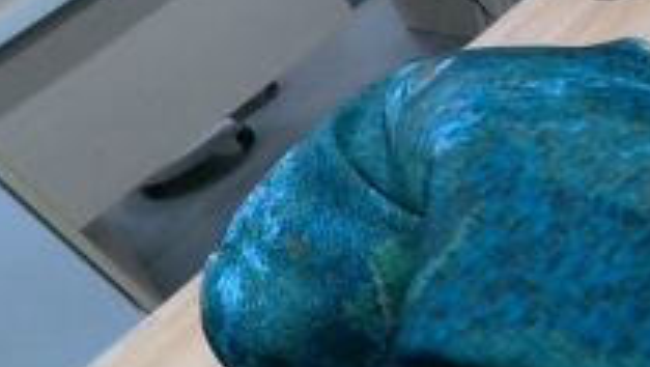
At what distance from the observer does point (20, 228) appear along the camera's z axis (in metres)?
1.38

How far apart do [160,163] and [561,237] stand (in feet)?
4.82

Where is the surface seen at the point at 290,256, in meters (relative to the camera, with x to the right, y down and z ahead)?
(-0.005, 0.011, 0.106)

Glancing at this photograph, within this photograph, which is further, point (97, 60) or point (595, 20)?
point (97, 60)

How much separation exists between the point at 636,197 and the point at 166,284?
173.9cm

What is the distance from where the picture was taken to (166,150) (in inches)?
58.50

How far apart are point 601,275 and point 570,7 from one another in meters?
0.50

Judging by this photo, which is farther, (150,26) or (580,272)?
(150,26)

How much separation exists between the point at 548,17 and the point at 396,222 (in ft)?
1.55

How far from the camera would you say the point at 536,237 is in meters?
0.07

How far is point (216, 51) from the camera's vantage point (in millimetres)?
1467

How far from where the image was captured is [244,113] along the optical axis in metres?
2.28

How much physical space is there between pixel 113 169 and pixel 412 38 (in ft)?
3.38

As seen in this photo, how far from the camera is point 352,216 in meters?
0.10

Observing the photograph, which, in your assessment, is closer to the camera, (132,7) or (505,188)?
(505,188)

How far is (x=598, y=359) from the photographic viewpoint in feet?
0.19

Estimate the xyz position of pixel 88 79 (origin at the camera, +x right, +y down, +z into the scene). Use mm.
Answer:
(-432, -190, 1383)

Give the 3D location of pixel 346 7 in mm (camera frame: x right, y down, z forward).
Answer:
(55, -388, 1558)

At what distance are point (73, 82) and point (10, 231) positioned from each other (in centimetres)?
30.2

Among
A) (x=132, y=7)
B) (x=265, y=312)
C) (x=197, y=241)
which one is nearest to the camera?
(x=265, y=312)

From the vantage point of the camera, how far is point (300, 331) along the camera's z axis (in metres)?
0.10

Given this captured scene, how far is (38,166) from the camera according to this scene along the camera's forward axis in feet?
4.58

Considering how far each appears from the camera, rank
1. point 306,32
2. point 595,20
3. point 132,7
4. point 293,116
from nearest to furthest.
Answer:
point 595,20 → point 132,7 → point 306,32 → point 293,116
